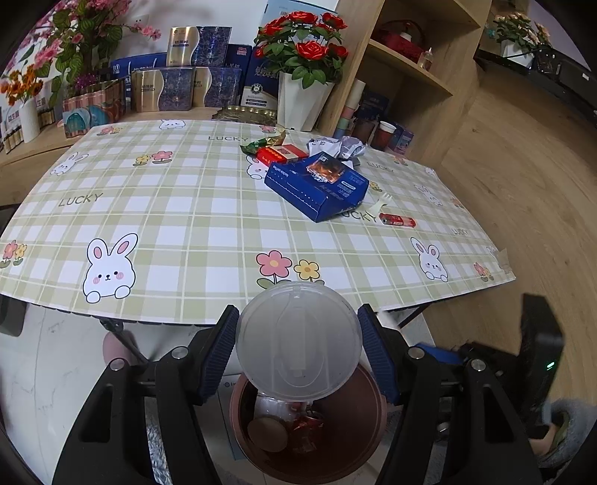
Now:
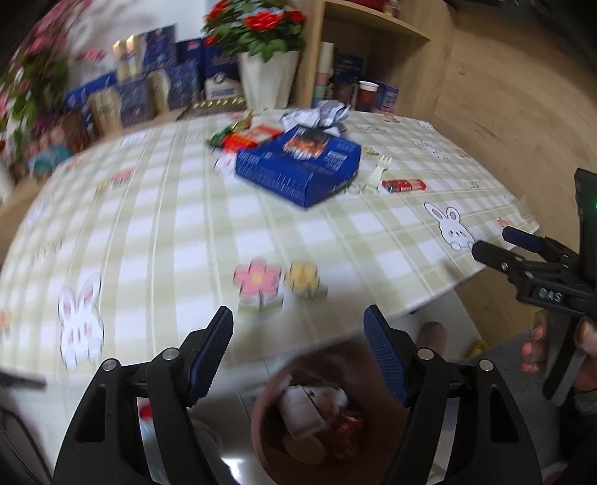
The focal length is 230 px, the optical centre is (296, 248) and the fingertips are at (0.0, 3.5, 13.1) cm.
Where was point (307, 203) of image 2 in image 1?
[319, 218]
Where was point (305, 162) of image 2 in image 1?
[322, 185]
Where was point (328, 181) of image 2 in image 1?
[338, 204]
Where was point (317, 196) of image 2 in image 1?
[327, 214]
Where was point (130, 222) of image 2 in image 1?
[170, 198]
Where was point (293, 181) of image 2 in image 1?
[311, 199]
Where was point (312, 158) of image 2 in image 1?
[328, 183]
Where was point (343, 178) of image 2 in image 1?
[350, 204]
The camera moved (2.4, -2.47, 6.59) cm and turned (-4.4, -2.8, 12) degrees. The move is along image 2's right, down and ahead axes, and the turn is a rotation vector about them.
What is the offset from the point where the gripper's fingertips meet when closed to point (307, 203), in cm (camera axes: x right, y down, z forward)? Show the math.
Same point in image 1: (319, 218)
Lens distortion: small
With the camera's turn undone = (319, 218) rotated by (4.4, 2.8, -12) degrees = (322, 194)
Shift in x = 322 - 307 = 15 px
Pixels from centre = 322 - 296 = 26 px
Depth = (focal length * move right - pixels from centre * move ahead) / shift = (230 * 2.4 - 26 * 6.59) / 15 = (552 - 171.34) / 15 = 380.66 / 15 = 25.4 cm
Right of the camera = (x - centre x) * depth / focal length = (307 - 296) * 25.4 / 230 = 1.2 cm
Down from the camera = (y - centre y) * depth / focal length = (203 - 248) * 25.4 / 230 = -5.0 cm
Offset = (right, down, depth) - fingertips = (1.2, -5.0, 25.4) - (0.0, 3.5, 13.1) = (1.2, -8.5, 12.3) cm
Is that point where the fingertips would close? no
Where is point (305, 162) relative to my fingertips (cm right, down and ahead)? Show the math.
Same point in image 1: (322, 185)
Lens distortion: small
With the camera's turn undone = (322, 185) rotated by (4.4, 2.8, -12) degrees = (318, 160)
Shift in x = 318 - 305 = 13 px
Pixels from centre = 318 - 296 = 22 px
Depth = (focal length * move right - pixels from centre * move ahead) / shift = (230 * 2.4 - 22 * 6.59) / 13 = (552 - 144.98) / 13 = 407.02 / 13 = 31.3 cm
Right of the camera ≈ 1.2 cm
Down from the camera ≈ -12.2 cm
Offset = (right, down, depth) - fingertips = (1.2, -12.2, 31.3) - (0.0, 3.5, 13.1) = (1.2, -15.7, 18.2) cm
Is that point where the fingertips would close? no
